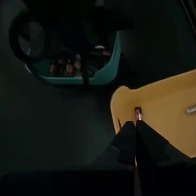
### what depth is the yellow bin at pixel (194, 103) at
246 millimetres

### Find the real distance, not the image one, between the yellow bin at pixel (194, 103) and the spot at pixel (16, 149).
305 millimetres

### Range to the spot at pixel (57, 72)?
314 millimetres

### Given the spot at pixel (136, 132) and the spot at pixel (16, 149), return the one closer to the camera.
the spot at pixel (136, 132)

